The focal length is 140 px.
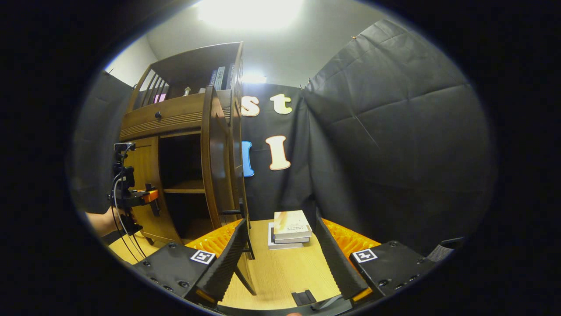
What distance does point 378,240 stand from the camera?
1.534 ft

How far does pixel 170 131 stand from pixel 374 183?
0.855 m

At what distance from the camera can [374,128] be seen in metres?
0.509

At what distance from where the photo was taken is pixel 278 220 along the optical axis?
0.676 metres

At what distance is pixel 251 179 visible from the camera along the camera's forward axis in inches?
40.69

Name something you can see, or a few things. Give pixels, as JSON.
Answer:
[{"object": "wooden floor", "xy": [281, 276]}]

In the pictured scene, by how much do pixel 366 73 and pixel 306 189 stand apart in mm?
1023

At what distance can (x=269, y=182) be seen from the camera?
1067mm

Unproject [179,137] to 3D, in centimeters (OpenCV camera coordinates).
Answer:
(-36.9, -9.7, 40.6)

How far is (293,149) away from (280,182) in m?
0.321

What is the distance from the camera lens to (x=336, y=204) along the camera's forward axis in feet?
2.758

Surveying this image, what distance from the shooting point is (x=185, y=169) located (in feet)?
2.195

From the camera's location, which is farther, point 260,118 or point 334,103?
point 260,118

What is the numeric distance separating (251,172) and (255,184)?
102 mm

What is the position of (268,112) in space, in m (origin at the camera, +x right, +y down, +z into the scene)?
(-0.120, -0.493, 1.183)

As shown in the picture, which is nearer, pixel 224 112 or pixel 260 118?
pixel 224 112

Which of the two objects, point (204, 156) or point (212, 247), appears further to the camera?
point (204, 156)

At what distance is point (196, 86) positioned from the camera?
0.657m
